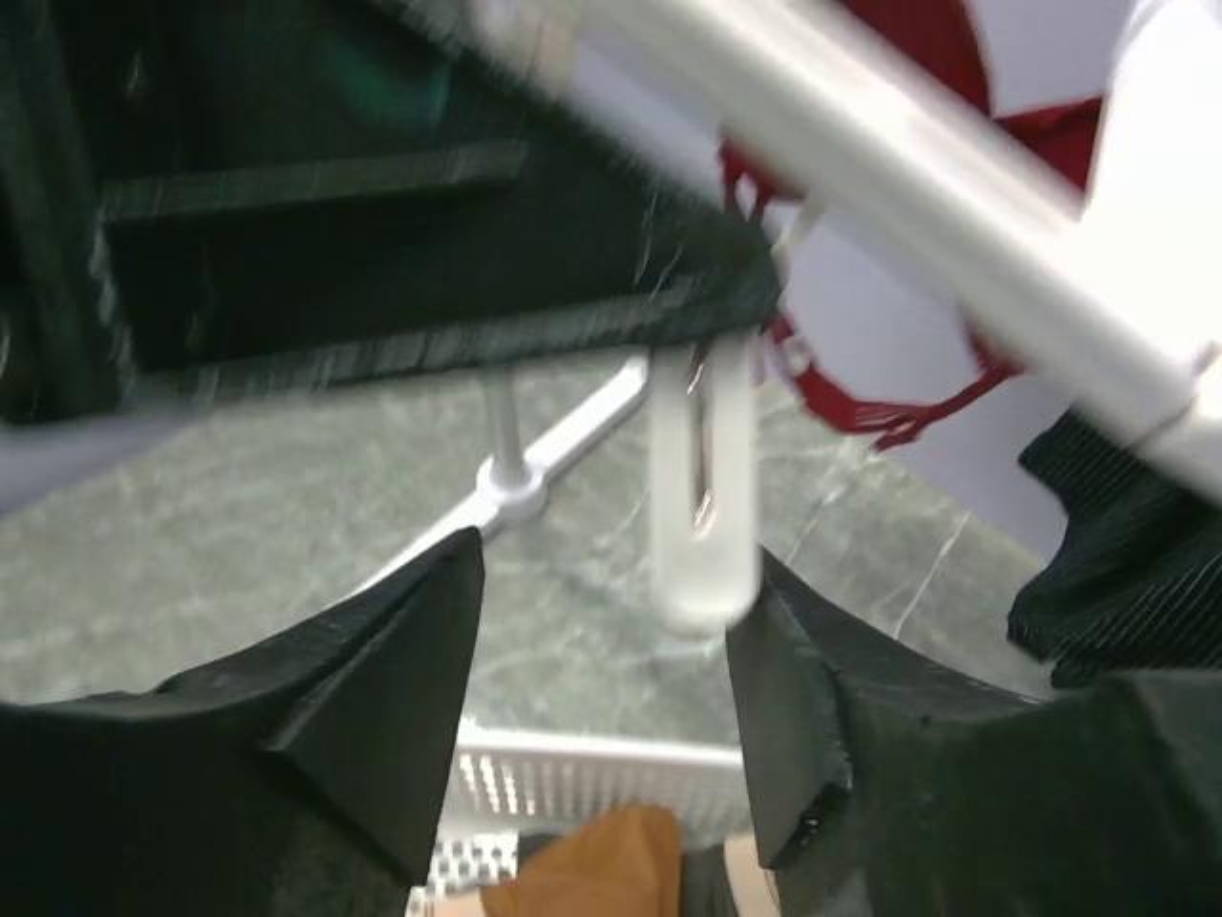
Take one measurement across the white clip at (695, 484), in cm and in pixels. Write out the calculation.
Physical span ≈ 1.4 cm
Edges: (649, 486), (754, 483)
Span in pixels = √((754 - 649)² + (486 - 483)²) = 105 px
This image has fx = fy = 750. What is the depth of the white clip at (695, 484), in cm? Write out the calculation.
Distance = focal length × physical span / span in pixels = 750 × 1.4 / 105 = 10.0 cm
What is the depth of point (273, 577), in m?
0.583
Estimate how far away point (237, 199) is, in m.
0.089
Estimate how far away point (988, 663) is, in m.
0.547
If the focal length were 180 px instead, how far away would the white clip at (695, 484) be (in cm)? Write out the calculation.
Distance = focal length × physical span / span in pixels = 180 × 1.4 / 105 = 2.4 cm
